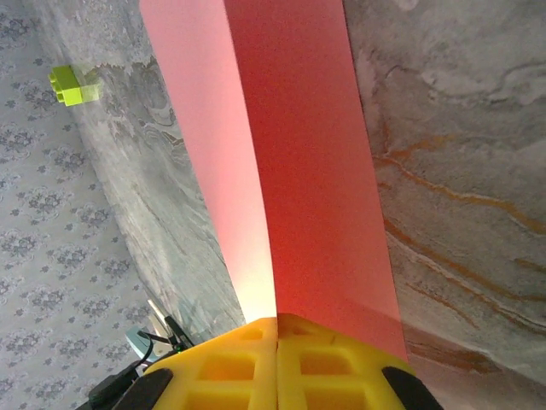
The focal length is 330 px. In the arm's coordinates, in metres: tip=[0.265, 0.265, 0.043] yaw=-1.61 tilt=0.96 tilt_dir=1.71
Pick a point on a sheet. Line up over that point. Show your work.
Sheet: at (307, 171)
Spot straight below the gripper: (302, 315)
Offset right in the image ≈ -0.008 m
Offset up in the image ≈ 0.043 m
Image right, in the arm's axes = (cos(yaw), sin(yaw)) = (cos(-1.61), sin(-1.61)) = (-0.039, -0.999)
Image up, in the arm's axes = (-sin(yaw), cos(yaw)) = (0.999, -0.039)
Move = offset right × image right + offset up × image up = -0.008 × (-0.039, -0.999) + 0.043 × (0.999, -0.039) = (0.043, 0.006) m
Target = tip + move = (0.265, 0.265) + (0.043, 0.006) = (0.308, 0.271) m
Distance to move = √(0.043² + 0.006²) = 0.043 m
Lined up before moving (within 0.02 m)? 0.043 ≥ 0.02, so no
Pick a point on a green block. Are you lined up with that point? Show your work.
Green block: at (72, 84)
Spot straight below the gripper: (302, 315)
Offset right in the image ≈ -0.411 m
Offset up in the image ≈ -0.009 m (as if seen from straight overhead; perspective puts the point's pixel above the landing spot)
Image right, in the arm's axes = (cos(yaw), sin(yaw)) = (cos(-1.61), sin(-1.61)) = (-0.039, -0.999)
Image up, in the arm's axes = (-sin(yaw), cos(yaw)) = (0.999, -0.039)
Move = offset right × image right + offset up × image up = -0.411 × (-0.039, -0.999) + (-0.009) × (0.999, -0.039) = (0.007, 0.411) m
Target = tip + move = (0.265, 0.265) + (0.007, 0.411) = (0.272, 0.676) m
Distance to move = √(0.007² + 0.411²) = 0.411 m
Lined up (within 0.02 m)? 0.411 ≥ 0.02, so no
